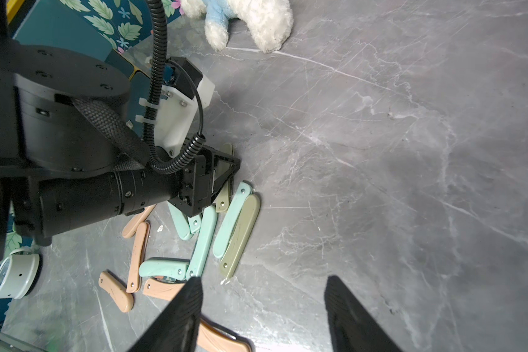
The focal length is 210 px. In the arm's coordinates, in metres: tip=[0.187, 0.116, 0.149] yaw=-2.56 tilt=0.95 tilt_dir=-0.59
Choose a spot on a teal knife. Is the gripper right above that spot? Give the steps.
Teal knife: at (245, 190)
Spot straight below the gripper: (325, 272)
Error right in the picture ≈ -0.093 m
Error up in the picture ≈ 0.092 m
Picture right, in the arm's axes = (cos(yaw), sin(yaw)) = (cos(-2.56), sin(-2.56)) = (-0.836, -0.549)
Picture up, in the arm's axes = (-sin(yaw), cos(yaw)) = (0.549, -0.836)
Move = error right × picture right + error up × picture up = -0.093 × (-0.836, -0.549) + 0.092 × (0.549, -0.836) = (0.128, -0.026) m
Target = tip + move = (0.187, 0.116) + (0.128, -0.026) = (0.315, 0.090) m
Length of the move = √(0.128² + (-0.026)²) = 0.131 m
Lined up (within 0.02 m)? 0.131 ≥ 0.02, so no
